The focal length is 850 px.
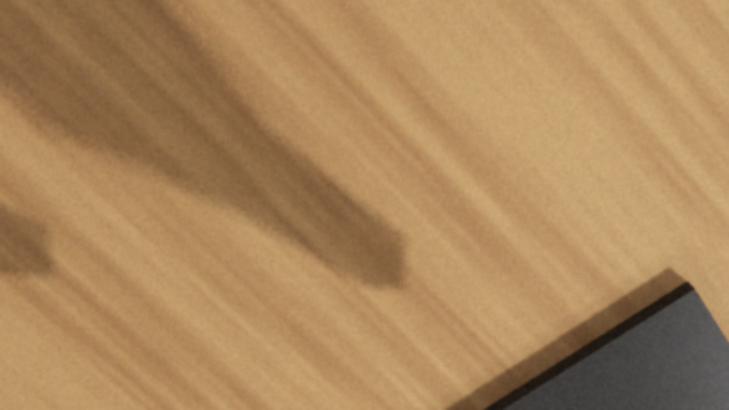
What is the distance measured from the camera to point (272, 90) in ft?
0.581

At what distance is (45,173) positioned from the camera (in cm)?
18.4

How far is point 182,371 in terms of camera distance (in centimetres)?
19.3

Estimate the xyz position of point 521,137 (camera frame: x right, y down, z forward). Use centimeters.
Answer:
(3.3, -1.4, 17.7)

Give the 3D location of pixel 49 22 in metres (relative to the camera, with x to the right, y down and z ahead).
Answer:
(-0.062, -0.036, 0.176)

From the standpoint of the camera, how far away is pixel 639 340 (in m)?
0.181

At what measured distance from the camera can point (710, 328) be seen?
18.0 centimetres

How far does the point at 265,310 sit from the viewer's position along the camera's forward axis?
0.620 feet

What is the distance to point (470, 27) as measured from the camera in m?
0.172

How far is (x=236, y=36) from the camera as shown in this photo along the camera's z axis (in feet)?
0.574

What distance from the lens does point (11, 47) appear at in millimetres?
178

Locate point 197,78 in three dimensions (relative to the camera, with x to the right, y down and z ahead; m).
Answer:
(-0.034, -0.026, 0.177)
